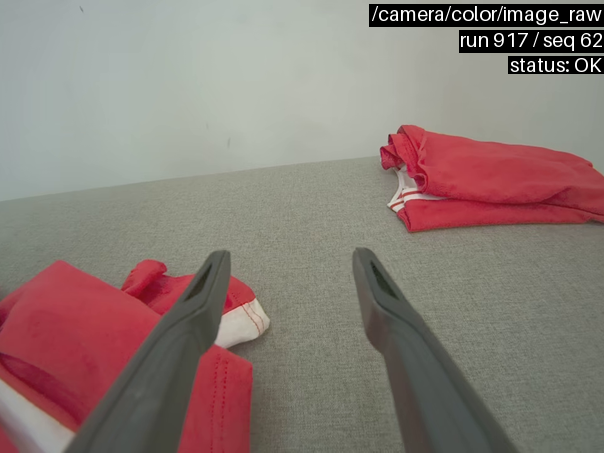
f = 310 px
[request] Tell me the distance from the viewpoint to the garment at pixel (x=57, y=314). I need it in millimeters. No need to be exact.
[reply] 155 millimetres.
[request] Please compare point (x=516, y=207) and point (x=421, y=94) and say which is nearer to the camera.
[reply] Point (x=516, y=207).
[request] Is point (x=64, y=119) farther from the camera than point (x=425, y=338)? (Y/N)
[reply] Y.
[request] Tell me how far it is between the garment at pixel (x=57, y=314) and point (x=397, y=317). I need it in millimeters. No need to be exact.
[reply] 173 millimetres.
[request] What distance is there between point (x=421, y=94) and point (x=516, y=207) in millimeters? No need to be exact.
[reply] 365 millimetres.
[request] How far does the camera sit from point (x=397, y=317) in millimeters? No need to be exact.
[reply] 79 millimetres.
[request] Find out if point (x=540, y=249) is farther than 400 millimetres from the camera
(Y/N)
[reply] N.
